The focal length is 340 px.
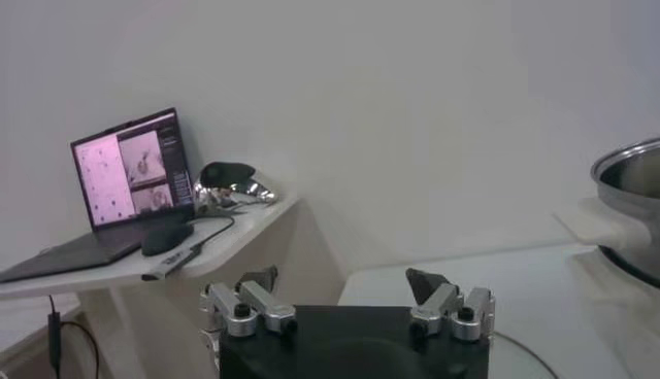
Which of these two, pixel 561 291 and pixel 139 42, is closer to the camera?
pixel 561 291

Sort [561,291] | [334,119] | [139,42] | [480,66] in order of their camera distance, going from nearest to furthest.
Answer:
[561,291] → [480,66] → [334,119] → [139,42]

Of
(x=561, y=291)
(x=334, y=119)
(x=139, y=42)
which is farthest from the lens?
(x=139, y=42)

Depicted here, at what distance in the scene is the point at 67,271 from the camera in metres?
0.59

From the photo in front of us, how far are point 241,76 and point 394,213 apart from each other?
0.44 m

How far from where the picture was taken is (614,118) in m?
0.58

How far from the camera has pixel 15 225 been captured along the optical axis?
1.03 m

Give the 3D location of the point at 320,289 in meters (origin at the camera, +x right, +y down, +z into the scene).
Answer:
(-0.024, 0.226, 0.811)

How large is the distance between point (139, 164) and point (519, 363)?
0.85 m

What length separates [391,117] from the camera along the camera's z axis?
26.69 inches

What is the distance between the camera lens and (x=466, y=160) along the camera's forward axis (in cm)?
66.0

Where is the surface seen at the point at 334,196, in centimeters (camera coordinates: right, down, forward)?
(1.0, 0.2, 74.7)

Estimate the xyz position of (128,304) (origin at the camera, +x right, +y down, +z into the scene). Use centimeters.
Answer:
(-58.5, 31.7, 97.9)

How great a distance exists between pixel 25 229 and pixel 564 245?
142.5 cm

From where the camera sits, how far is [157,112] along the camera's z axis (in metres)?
0.79

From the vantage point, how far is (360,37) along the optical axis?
65.8cm

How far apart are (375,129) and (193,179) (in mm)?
455

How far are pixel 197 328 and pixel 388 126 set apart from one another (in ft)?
2.44

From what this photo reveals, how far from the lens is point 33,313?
1.03m

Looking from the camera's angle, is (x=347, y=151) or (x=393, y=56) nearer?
(x=393, y=56)

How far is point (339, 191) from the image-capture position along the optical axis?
741 millimetres

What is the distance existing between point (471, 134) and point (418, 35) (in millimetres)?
211
